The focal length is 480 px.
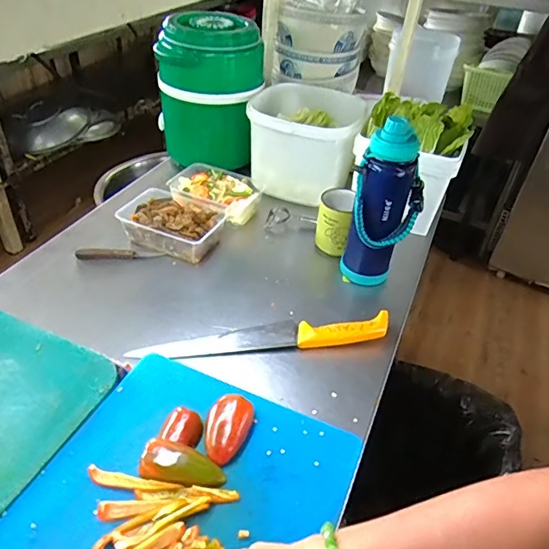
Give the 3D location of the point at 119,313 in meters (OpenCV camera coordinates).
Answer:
(-0.237, 0.060, 0.738)

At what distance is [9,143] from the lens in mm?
1913

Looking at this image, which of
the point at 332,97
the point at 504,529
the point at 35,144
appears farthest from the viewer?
the point at 35,144

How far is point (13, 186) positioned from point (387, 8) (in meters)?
1.734

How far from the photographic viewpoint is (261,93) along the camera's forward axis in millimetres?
992

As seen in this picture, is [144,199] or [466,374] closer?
[144,199]

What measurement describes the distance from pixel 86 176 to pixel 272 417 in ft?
6.577

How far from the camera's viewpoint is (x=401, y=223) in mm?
727

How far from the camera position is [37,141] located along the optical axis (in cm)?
211.1

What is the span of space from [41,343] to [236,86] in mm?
622

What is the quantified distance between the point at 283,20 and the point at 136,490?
910mm

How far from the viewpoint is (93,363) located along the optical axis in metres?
0.615

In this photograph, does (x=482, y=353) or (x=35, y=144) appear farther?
(x=35, y=144)

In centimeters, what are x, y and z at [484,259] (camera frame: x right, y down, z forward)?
(97.0, -6.7, 223.5)

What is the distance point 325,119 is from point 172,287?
1.645 feet

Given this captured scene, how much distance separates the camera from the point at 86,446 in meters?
0.533

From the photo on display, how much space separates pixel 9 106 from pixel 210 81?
5.041ft

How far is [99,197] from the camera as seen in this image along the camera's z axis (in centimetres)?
169.2

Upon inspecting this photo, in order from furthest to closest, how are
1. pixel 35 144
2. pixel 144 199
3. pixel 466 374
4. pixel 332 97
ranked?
pixel 35 144
pixel 466 374
pixel 332 97
pixel 144 199

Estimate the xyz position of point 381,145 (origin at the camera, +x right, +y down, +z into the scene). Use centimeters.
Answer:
(14.9, -17.9, 67.3)

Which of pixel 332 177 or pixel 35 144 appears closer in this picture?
pixel 332 177

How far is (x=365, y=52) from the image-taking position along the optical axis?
7.513ft

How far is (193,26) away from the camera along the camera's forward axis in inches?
36.63
